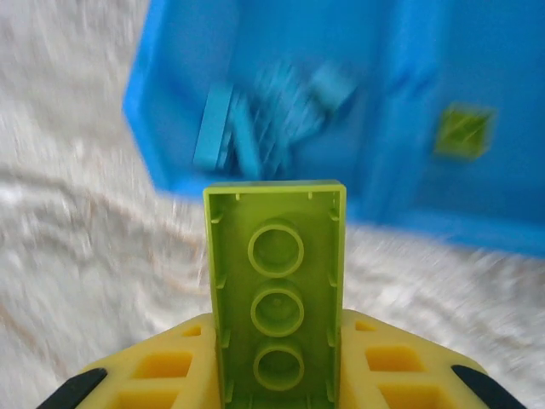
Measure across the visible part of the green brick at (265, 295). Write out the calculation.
Physical size ≈ 3.0 cm
Edge pixels: (212, 295), (341, 295)
Size in the image = 341 - 212 = 129 px
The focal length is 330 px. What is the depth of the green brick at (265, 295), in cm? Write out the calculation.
Distance from the camera = focal length × physical size / size in the image = 330 × 3.0 / 129 = 7.7 cm
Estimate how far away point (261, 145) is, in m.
0.250
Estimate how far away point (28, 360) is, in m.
0.281
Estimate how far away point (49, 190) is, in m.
0.307
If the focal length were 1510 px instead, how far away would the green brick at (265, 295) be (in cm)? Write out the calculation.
Distance from the camera = focal length × physical size / size in the image = 1510 × 3.0 / 129 = 35.1 cm
